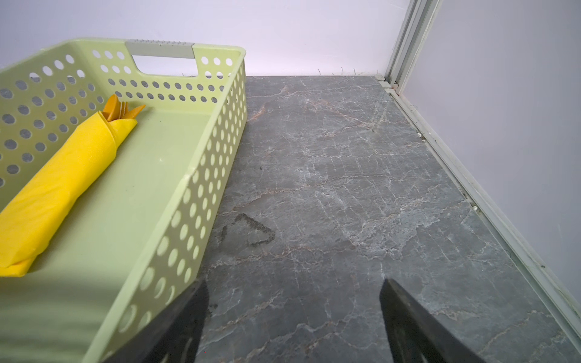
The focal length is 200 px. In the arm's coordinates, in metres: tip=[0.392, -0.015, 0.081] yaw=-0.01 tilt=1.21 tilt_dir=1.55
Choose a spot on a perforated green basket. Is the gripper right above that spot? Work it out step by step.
Perforated green basket: pixel (119, 260)
Going straight down, the gripper lands at: (290, 321)
Error right in the picture ≈ -0.137 m
Error up in the picture ≈ 0.039 m
Picture right, in the arm's axes = (cos(yaw), sin(yaw)) = (cos(-0.01), sin(-0.01)) = (1.000, -0.010)
Picture up, in the arm's axes = (-sin(yaw), cos(yaw)) = (0.010, 1.000)
Move = error right × picture right + error up × picture up = -0.137 × (1.000, -0.010) + 0.039 × (0.010, 1.000) = (-0.137, 0.040) m
Goal = tip + move = (0.392, -0.015) + (-0.137, 0.040) = (0.255, 0.025) m
Distance to move = √((-0.137)² + 0.040²) = 0.143 m
Lined up (within 0.02 m)? 0.143 ≥ 0.02, so no
